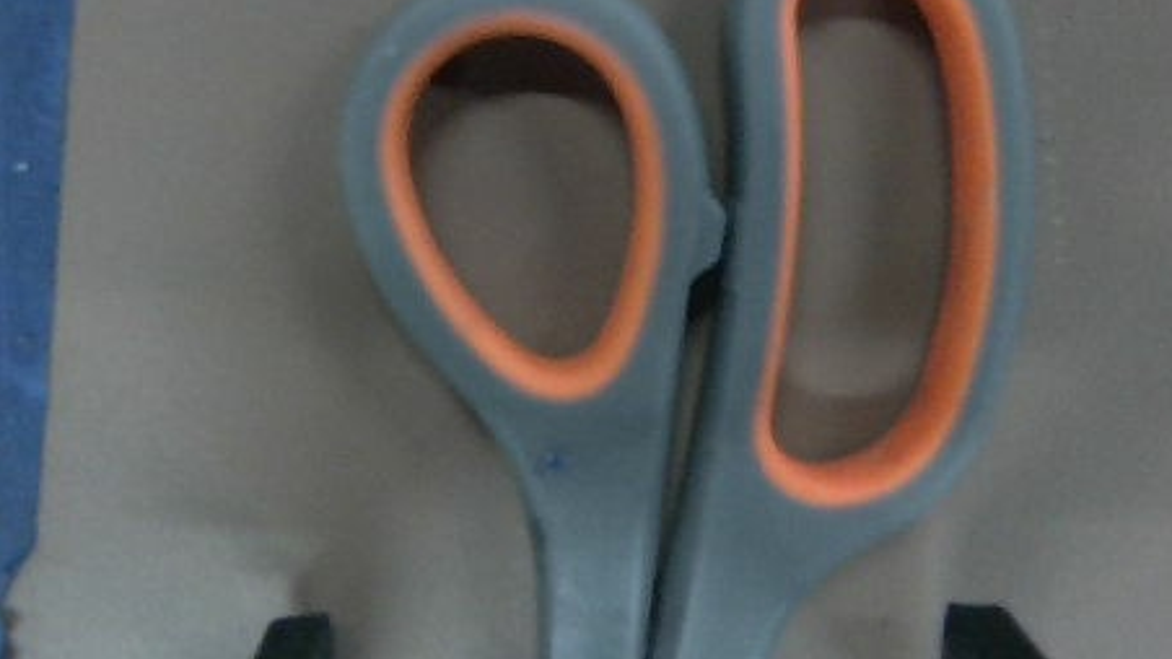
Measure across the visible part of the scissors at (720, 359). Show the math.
Physical span ≈ 6.7 cm
Endpoints: (491, 431), (1026, 265)
Apparent span = √((1026 − 491)² + (431 − 265)²) = 560 px
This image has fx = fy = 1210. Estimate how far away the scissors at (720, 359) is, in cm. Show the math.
Depth = focal length × physical span / apparent span = 1210 × 6.7 / 560 = 14.5 cm
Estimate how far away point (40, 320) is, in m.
0.14
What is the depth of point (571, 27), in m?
0.14
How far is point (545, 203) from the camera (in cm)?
14.3
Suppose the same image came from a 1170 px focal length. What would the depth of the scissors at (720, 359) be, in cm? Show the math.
Depth = focal length × physical span / apparent span = 1170 × 6.7 / 560 = 14.0 cm
